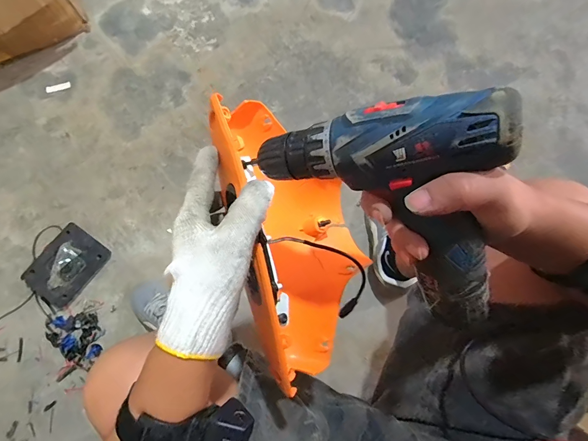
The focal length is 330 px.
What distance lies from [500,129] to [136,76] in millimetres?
1005

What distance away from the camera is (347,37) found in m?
1.023

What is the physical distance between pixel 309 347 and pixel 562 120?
3.477 ft

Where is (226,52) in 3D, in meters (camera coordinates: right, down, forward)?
(-0.210, -0.515, 1.004)

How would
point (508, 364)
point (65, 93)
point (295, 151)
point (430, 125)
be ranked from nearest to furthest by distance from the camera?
point (430, 125), point (295, 151), point (508, 364), point (65, 93)

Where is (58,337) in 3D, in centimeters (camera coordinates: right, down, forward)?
(-57.2, 28.3, 77.0)

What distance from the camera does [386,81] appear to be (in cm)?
100.8

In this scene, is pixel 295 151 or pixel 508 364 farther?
pixel 508 364

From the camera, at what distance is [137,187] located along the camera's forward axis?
0.879 m

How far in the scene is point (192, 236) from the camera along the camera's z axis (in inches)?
10.71

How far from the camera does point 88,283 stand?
79.5 centimetres

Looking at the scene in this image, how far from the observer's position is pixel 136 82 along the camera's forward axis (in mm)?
936

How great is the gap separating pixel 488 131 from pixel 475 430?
388 mm

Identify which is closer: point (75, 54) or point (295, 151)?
point (295, 151)

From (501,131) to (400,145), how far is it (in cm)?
5.4

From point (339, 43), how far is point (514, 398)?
37.34 inches

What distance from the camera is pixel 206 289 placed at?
255mm

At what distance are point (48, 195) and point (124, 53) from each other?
1.511ft

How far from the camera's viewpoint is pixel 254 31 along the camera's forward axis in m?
1.008

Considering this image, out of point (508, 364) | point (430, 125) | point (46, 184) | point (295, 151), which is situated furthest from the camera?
point (46, 184)

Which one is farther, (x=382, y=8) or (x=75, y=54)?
(x=382, y=8)

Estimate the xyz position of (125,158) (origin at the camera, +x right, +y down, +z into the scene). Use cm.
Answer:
(-46.2, -17.0, 88.2)

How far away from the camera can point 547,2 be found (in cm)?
107.7
